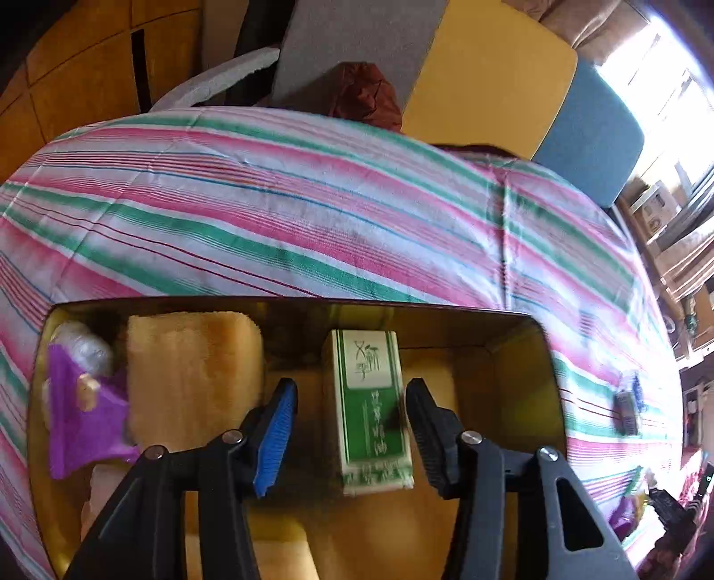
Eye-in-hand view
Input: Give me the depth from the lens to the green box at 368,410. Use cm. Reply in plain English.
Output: The z-distance from the camera to the green box at 368,410 is 10.5 cm.
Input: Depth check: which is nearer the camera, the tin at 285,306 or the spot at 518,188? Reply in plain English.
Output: Of the tin at 285,306 and the spot at 518,188, the shallower in depth is the tin at 285,306.
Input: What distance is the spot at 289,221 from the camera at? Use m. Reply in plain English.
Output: Along the camera's viewing axis, the spot at 289,221 is 0.183 m out.
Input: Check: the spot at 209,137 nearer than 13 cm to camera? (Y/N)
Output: N
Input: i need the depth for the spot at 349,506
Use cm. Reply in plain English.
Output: From the lens, the spot at 349,506 is about 11.7 cm away.
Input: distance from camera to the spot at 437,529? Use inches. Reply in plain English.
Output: The spot at 437,529 has a depth from the camera of 4.6 in.
